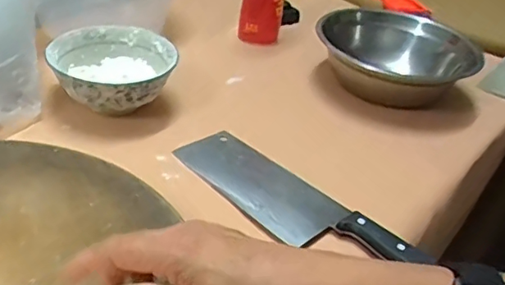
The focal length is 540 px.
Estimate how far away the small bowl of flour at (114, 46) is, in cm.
63.8
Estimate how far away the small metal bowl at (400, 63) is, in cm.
72.3
